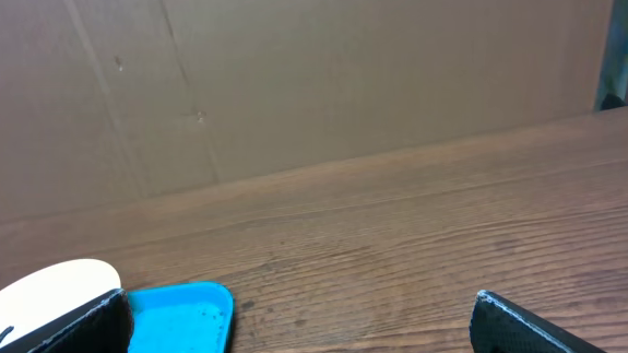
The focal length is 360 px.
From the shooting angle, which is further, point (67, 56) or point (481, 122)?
point (481, 122)

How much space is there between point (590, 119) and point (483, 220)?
1.138 ft

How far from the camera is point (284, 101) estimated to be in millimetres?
589

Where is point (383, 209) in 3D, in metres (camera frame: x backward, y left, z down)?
(-0.465, -0.090, 0.043)

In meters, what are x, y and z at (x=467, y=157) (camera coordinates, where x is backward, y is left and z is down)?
(-0.549, -0.234, -0.028)

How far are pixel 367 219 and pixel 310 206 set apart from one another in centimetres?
9.1

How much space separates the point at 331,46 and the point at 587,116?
440 mm

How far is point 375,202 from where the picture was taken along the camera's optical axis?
0.483m

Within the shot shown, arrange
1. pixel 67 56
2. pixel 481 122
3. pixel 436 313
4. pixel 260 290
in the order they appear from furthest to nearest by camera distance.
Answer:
pixel 481 122
pixel 67 56
pixel 260 290
pixel 436 313

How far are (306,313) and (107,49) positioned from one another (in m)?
0.501

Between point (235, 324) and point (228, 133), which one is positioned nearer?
point (235, 324)

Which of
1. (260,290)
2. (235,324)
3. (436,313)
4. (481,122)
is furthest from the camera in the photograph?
(481,122)

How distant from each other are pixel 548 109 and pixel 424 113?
215mm

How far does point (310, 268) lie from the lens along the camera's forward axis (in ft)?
1.263

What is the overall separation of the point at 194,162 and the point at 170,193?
78 mm

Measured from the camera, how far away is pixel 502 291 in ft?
1.023

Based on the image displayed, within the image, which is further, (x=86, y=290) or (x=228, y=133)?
(x=228, y=133)

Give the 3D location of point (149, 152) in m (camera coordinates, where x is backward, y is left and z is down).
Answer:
(-0.613, 0.292, -0.043)

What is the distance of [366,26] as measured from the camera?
0.547 m

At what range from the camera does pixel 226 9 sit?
0.525 m

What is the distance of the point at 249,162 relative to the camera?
63.1 cm

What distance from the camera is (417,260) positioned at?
36.6 cm

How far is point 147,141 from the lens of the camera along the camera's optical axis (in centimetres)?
60.6
